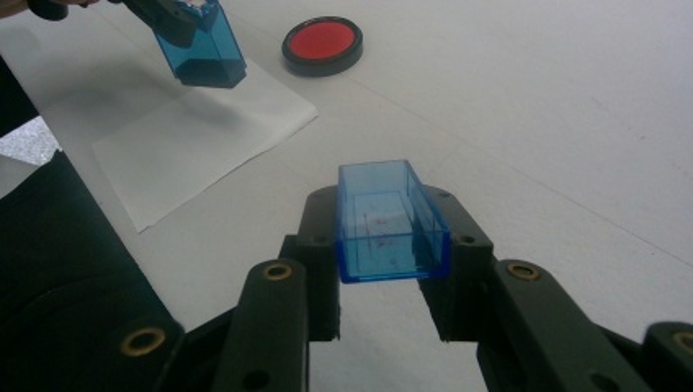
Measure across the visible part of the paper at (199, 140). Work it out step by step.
Actual size ≈ 14.6 cm
Edge pixels: (115, 188), (288, 90)
Size in pixels = √((288 - 115)² + (188 - 90)²) = 199 px
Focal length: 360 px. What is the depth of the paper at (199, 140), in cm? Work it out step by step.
Depth = focal length × actual size / size in pixels = 360 × 14.6 / 199 = 26.4 cm
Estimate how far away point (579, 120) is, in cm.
23.2
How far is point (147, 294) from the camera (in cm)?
20.0
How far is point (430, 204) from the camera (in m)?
0.088
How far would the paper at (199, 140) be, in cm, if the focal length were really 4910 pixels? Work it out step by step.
Depth = focal length × actual size / size in pixels = 4910 × 14.6 / 199 = 360.2 cm
